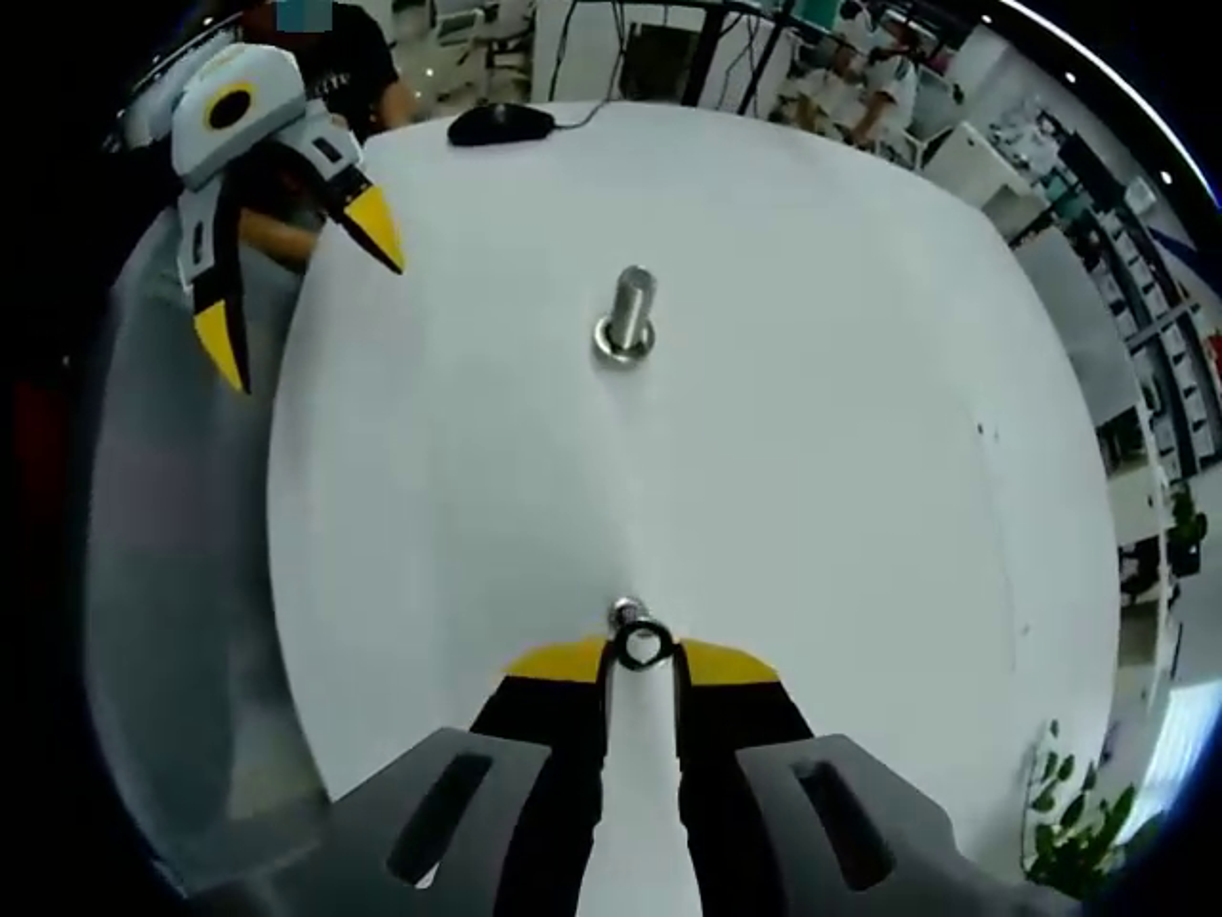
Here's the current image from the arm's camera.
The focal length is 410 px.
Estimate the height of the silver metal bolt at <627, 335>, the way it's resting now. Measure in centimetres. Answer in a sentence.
The silver metal bolt at <627, 335> stands 6.6 centimetres high.
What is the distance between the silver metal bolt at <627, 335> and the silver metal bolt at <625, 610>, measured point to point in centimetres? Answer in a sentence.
The silver metal bolt at <625, 610> lies at a distance from the silver metal bolt at <627, 335> of about 14.4 centimetres.
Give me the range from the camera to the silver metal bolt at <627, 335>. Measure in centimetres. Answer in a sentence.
The silver metal bolt at <627, 335> appears at a camera distance of 21.1 centimetres.
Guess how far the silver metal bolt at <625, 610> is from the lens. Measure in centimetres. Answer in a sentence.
The distance between the lens and the silver metal bolt at <625, 610> is 19.6 centimetres.
